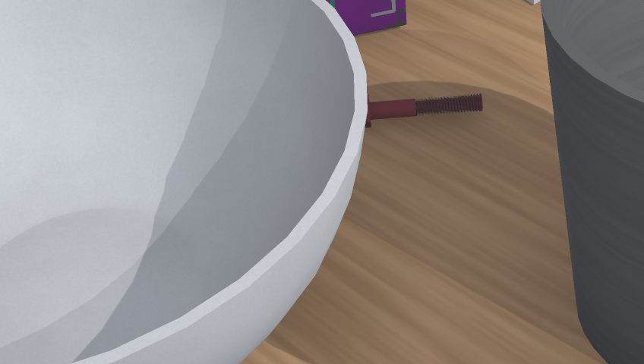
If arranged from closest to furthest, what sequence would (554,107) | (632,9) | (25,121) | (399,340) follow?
(554,107) → (632,9) → (399,340) → (25,121)

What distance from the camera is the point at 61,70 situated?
13.46 inches

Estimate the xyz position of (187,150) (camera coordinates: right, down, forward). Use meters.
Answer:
(-0.041, -0.010, 0.335)

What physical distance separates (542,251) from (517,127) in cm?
5.5

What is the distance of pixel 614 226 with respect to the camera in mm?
236

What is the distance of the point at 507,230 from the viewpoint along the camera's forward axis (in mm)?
317

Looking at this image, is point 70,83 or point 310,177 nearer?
point 310,177

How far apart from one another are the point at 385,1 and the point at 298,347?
14.4 centimetres

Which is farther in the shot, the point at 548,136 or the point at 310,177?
the point at 548,136

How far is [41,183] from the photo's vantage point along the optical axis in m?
0.340

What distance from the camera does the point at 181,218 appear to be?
327 mm

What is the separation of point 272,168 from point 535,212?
0.078m

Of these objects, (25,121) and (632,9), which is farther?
(25,121)

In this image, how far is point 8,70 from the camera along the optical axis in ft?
1.113

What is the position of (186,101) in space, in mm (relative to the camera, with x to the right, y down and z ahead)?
(-41, -25, 336)

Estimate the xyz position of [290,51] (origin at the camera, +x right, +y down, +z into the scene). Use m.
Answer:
(-0.009, -0.036, 0.308)

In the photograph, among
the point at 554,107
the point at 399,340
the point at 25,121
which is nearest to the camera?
the point at 554,107

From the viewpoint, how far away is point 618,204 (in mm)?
229

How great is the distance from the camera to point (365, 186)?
1.104 ft

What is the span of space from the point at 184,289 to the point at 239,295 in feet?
0.303

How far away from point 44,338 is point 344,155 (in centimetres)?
10.8

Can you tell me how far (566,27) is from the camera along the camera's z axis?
0.247 meters

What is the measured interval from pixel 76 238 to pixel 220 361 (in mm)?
108
